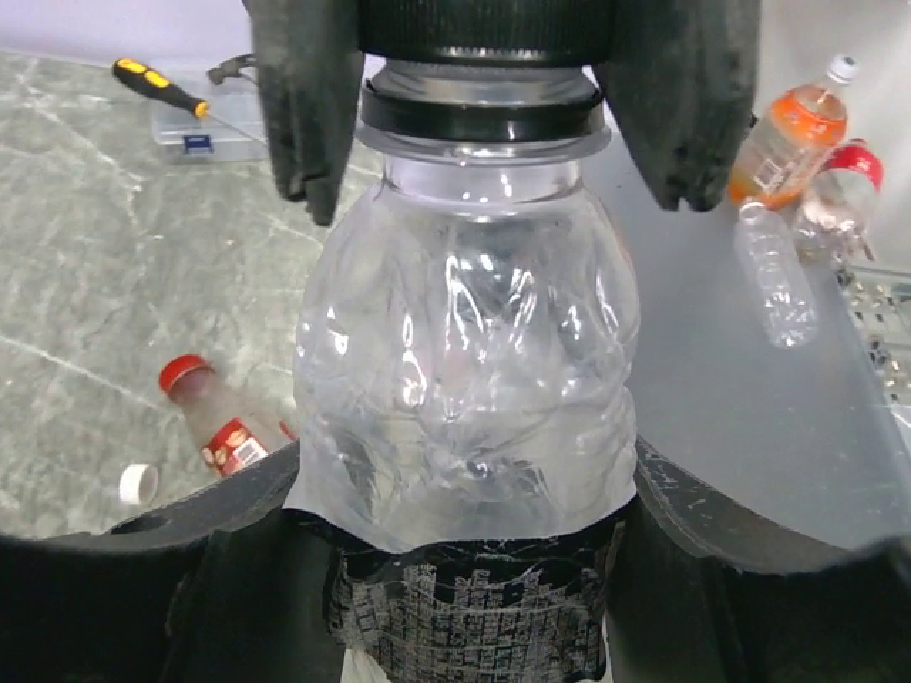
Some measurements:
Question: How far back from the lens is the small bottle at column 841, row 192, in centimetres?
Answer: That's 78.2 centimetres.

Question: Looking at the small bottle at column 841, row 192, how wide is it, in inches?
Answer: About 3.3 inches across.

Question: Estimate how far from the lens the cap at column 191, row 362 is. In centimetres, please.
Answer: About 50.0 centimetres from the camera.

